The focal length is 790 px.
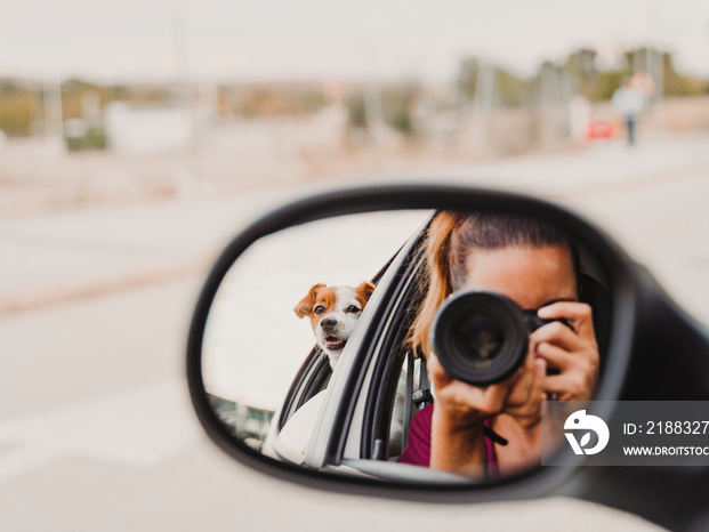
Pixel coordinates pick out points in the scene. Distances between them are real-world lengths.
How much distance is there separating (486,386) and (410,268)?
282 mm

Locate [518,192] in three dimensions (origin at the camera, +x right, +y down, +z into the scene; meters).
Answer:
(0.23, -0.10, 1.09)

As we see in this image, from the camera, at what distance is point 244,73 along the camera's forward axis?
54.2 ft

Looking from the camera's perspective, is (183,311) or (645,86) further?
(645,86)

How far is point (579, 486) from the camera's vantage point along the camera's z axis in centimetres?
101

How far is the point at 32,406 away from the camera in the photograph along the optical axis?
4.53 metres

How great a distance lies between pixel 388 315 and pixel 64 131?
13760mm

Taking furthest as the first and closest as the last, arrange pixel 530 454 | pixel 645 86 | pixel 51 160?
pixel 645 86 > pixel 51 160 > pixel 530 454

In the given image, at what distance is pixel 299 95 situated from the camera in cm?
1871

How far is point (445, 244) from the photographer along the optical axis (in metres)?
1.08

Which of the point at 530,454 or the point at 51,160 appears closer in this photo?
the point at 530,454

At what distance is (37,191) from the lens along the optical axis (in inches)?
513

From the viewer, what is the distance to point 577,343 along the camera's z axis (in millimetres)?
967

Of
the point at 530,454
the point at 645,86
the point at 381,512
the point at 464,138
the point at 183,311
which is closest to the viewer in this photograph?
the point at 530,454

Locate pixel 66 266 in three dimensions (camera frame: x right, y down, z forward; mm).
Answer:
(-2959, 6, 8180)

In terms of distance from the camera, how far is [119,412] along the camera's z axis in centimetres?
436

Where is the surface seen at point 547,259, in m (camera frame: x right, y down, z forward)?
(0.25, -0.01, 1.01)

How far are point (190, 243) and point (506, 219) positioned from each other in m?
8.86

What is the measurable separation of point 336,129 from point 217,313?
56.7ft

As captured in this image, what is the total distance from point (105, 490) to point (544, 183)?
13.1m

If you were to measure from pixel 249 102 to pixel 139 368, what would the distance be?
1300cm

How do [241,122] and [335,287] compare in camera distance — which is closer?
[335,287]

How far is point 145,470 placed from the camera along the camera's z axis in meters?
3.59
